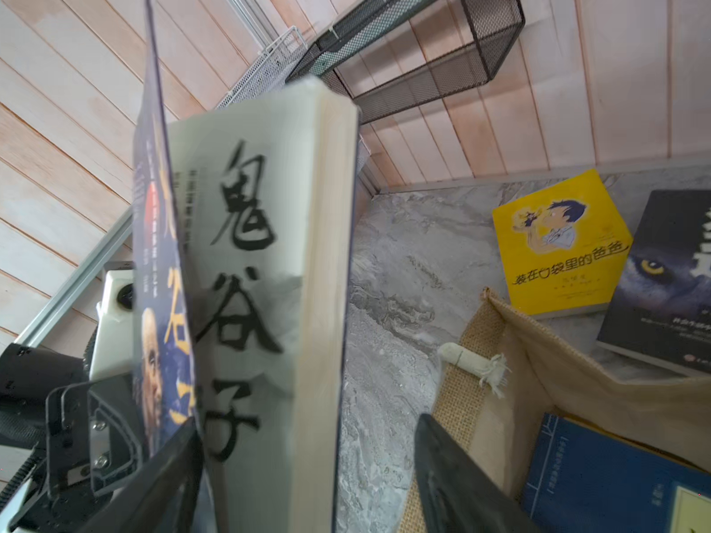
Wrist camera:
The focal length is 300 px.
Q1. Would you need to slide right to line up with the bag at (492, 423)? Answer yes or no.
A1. Yes.

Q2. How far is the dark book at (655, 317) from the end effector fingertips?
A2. 42.5 centimeters.

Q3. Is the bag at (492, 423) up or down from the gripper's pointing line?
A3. Down.

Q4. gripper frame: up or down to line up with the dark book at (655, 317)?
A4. Down.

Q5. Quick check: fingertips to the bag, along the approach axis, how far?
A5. 9.2 centimeters.

